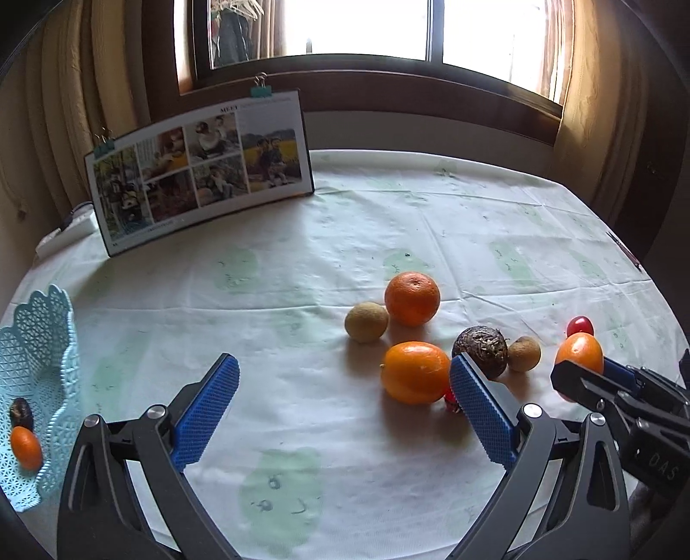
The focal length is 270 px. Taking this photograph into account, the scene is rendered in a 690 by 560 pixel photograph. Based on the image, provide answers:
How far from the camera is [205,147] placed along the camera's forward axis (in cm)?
25.0

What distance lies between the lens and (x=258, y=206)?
30.6cm

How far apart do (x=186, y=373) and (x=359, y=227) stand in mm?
209

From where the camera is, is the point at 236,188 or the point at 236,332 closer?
the point at 236,332

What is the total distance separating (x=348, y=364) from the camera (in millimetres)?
163

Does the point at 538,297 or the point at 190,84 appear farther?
the point at 190,84

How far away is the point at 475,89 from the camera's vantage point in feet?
1.71

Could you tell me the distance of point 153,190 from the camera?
0.24 meters

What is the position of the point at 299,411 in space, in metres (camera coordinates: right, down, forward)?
(-0.025, 0.075, 0.139)

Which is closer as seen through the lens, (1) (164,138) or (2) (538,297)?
(2) (538,297)

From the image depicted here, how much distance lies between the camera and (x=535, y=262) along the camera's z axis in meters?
0.24

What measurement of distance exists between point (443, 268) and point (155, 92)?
0.83 metres

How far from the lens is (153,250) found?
0.25 metres

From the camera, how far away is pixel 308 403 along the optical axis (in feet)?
0.47

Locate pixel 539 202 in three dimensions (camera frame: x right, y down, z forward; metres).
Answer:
(0.343, -0.138, 0.351)

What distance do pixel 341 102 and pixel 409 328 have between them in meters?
0.62

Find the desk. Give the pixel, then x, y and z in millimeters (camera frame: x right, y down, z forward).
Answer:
(431, 224), at (99, -64, 278)

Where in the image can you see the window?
(367,30)

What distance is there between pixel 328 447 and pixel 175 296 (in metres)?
0.18
